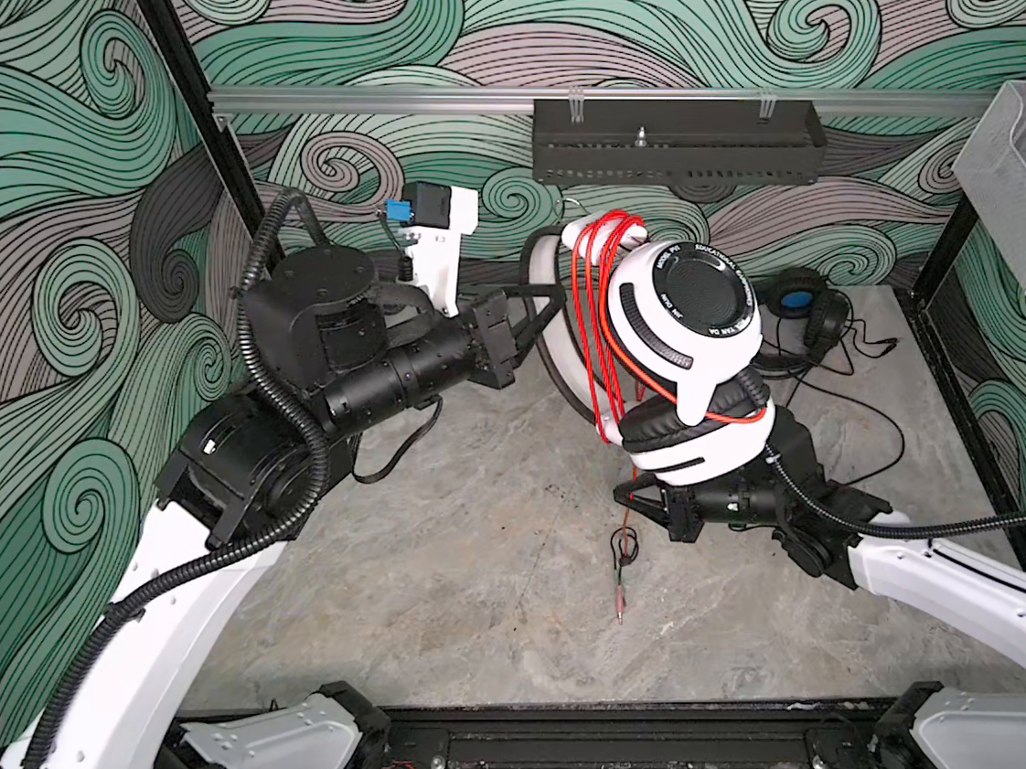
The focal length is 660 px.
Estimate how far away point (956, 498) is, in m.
0.977
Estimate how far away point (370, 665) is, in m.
0.822
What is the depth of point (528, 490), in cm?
98.2
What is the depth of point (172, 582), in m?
0.351
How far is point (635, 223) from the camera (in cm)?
43.8
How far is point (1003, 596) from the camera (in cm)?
48.5
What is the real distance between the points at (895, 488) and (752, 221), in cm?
50.3
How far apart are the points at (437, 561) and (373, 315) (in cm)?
61.6
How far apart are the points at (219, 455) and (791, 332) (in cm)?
100.3
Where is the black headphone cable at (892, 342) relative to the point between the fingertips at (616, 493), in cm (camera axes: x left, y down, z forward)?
-51.0, -17.7, 40.9
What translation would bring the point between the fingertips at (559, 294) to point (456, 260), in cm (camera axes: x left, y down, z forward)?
6.9, -1.8, -7.6
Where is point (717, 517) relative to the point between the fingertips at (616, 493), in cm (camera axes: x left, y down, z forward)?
-10.0, 0.9, -7.2
